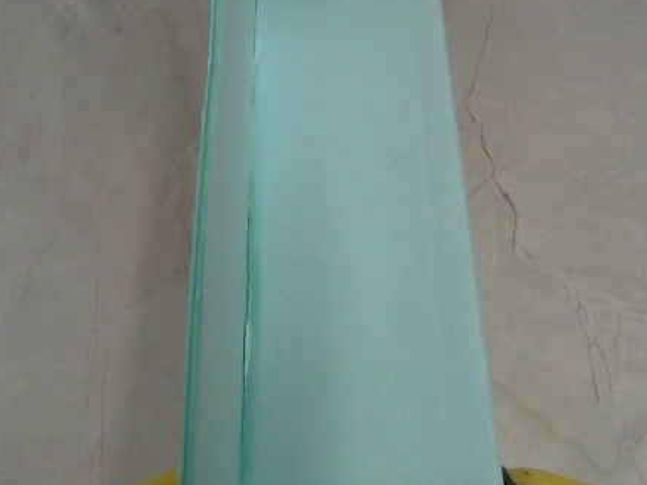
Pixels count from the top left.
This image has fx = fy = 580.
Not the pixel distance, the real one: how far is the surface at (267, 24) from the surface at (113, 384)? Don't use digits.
fifteen centimetres

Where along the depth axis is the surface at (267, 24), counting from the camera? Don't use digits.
twelve centimetres

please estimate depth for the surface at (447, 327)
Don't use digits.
nine centimetres

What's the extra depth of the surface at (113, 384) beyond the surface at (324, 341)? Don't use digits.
thirteen centimetres

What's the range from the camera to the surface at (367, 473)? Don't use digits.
eight centimetres

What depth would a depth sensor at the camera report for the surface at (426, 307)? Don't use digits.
nine centimetres

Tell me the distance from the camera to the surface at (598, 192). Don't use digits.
twenty centimetres

